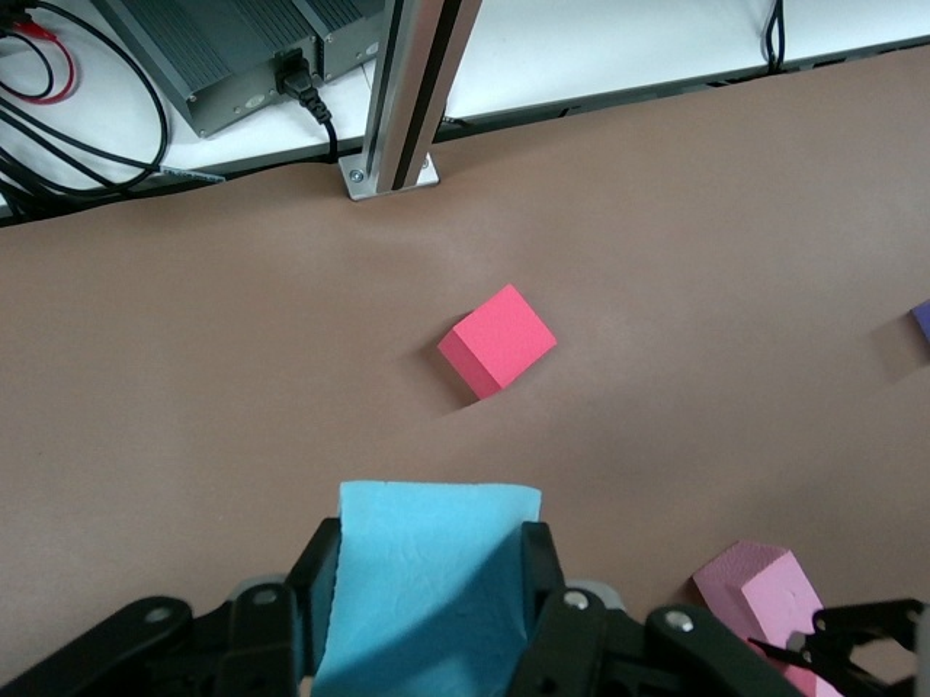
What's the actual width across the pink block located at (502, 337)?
0.077m

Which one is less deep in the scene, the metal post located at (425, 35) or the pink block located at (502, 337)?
The metal post

